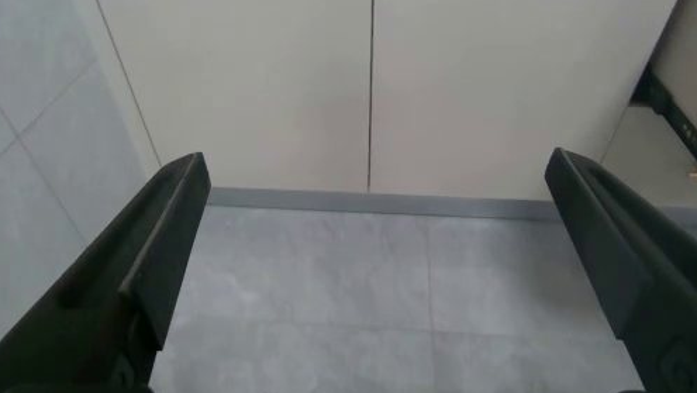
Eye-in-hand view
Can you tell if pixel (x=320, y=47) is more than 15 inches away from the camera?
Yep
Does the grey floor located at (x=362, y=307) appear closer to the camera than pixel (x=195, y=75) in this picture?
Nope
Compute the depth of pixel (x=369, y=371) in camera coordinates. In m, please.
About 0.794 metres
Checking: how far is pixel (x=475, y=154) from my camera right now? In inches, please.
About 32.5 inches
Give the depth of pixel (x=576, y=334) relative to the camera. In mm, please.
About 842 millimetres
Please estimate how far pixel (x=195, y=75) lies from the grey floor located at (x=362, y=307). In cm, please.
About 50.9 centimetres
